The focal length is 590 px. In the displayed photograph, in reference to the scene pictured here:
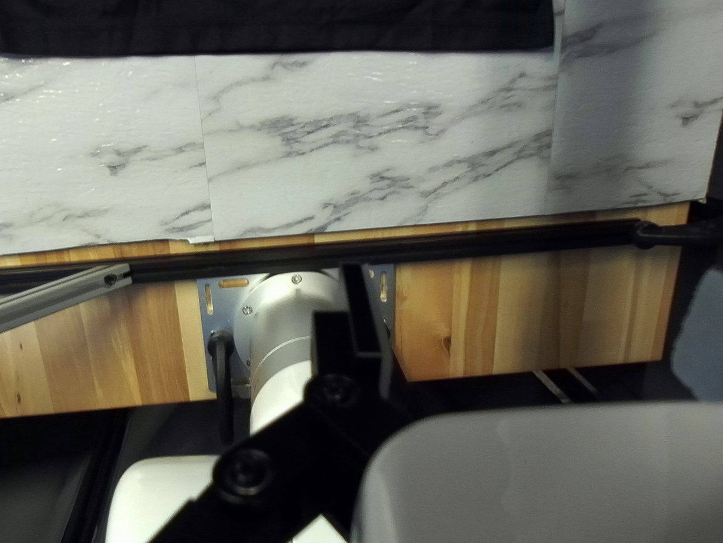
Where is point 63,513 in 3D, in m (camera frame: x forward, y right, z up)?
(0.870, -0.470, -0.384)

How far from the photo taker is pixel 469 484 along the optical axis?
7.3 cm

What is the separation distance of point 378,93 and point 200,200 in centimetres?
17.9

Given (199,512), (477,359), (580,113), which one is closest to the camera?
(199,512)

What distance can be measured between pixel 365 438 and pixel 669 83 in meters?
0.560

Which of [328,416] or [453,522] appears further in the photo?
[328,416]

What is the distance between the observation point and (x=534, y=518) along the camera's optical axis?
6.9cm

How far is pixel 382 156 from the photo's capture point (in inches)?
20.64

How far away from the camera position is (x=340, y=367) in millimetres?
116

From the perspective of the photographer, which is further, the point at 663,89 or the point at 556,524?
the point at 663,89

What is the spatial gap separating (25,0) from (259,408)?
0.359 m

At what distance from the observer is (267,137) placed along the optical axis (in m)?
0.499

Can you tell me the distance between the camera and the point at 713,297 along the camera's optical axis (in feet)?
0.495

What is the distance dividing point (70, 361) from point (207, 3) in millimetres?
353

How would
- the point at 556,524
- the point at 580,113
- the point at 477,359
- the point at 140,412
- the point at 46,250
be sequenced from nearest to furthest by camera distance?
1. the point at 556,524
2. the point at 46,250
3. the point at 580,113
4. the point at 477,359
5. the point at 140,412

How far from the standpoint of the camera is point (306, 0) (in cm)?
46.7

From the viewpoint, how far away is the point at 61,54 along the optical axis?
0.441 metres

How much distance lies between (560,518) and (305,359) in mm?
336

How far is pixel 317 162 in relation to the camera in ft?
1.690

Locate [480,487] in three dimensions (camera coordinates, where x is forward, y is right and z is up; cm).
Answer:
(7.3, 1.4, -2.6)

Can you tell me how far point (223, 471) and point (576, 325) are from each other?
0.584 metres

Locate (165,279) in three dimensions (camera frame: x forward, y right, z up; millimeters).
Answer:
(518, -180, -7)

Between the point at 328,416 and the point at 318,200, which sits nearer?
the point at 328,416
